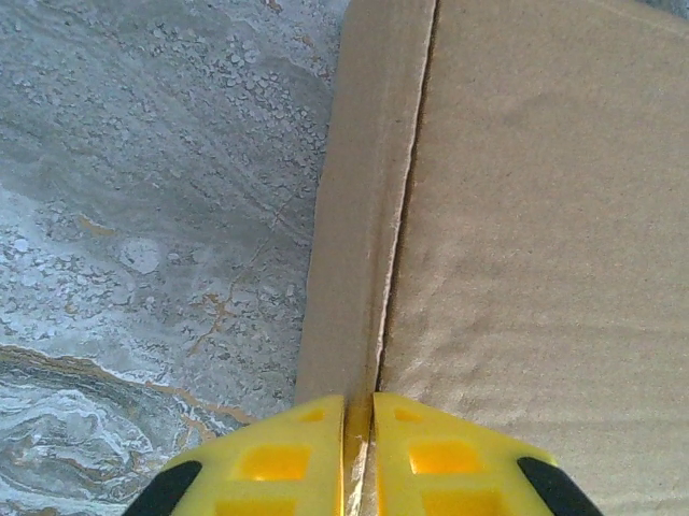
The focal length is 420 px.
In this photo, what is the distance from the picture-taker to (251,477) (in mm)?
67

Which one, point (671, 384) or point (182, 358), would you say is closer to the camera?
point (182, 358)

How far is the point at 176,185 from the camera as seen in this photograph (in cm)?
12.0

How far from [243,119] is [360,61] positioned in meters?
0.038

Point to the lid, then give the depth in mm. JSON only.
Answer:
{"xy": [538, 238], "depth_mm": 151}

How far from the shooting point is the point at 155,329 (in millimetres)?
125

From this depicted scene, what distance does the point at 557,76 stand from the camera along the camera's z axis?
14.2 centimetres

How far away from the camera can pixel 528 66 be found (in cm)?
13.8

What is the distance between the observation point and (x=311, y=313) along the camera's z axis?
135 mm

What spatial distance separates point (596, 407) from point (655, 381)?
1.26 inches

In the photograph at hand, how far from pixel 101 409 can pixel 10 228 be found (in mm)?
57

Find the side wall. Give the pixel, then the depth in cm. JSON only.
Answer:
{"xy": [355, 215], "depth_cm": 12.5}

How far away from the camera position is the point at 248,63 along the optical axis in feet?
0.393

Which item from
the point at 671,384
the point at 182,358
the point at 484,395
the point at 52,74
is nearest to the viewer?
the point at 52,74

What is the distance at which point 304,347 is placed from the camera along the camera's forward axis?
0.447 feet

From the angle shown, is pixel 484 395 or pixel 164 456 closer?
pixel 164 456

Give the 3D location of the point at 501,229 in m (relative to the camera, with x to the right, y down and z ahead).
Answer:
(0.052, -0.010, 0.145)

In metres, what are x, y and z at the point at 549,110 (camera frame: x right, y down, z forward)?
(0.068, -0.051, 0.144)

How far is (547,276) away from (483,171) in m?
0.048
